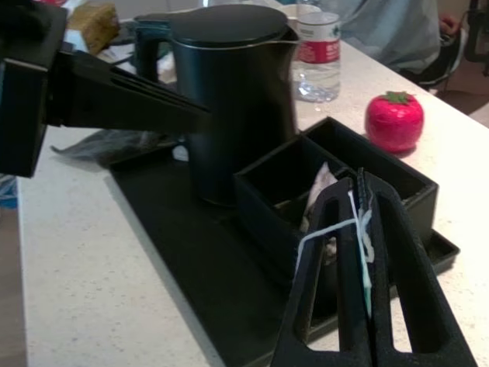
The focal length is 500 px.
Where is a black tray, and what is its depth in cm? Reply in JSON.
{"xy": [232, 281], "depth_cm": 46.9}
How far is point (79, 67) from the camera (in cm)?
26.0
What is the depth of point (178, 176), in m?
0.611
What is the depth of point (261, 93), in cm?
49.5
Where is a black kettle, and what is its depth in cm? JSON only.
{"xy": [232, 40], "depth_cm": 45.7}
